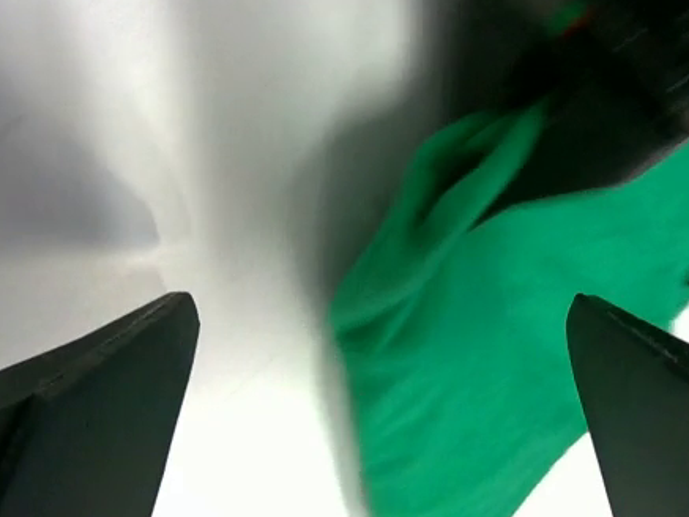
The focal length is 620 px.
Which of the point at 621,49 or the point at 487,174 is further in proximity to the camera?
the point at 487,174

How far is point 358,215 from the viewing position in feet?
0.629

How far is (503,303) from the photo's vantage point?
224mm

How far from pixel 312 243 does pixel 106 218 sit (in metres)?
0.061

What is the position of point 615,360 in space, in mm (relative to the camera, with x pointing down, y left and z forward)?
(19, -51, 115)

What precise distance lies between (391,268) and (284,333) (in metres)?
0.044

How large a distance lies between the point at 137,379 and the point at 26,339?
0.189ft

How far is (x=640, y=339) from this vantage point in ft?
0.342

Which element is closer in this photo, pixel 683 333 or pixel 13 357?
pixel 13 357

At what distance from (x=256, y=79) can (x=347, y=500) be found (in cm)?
21.7

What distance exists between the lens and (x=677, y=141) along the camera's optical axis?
0.394 feet

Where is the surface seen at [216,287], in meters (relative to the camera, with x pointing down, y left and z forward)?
(0.008, 0.036, 0.180)

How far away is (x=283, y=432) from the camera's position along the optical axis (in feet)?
0.782

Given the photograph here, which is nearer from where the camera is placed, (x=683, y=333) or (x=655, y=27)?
(x=655, y=27)

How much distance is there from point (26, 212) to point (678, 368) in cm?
13.2

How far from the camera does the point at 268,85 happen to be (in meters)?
0.150

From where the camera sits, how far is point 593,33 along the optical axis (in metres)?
0.122

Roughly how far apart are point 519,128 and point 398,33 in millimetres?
40

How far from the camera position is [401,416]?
0.239 meters

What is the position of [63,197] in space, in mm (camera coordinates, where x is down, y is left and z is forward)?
(-14, 63, 141)

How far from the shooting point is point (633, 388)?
0.107 metres

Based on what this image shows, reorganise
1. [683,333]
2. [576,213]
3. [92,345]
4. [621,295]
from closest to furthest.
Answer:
[92,345], [576,213], [621,295], [683,333]

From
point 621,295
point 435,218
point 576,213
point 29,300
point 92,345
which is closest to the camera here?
point 92,345
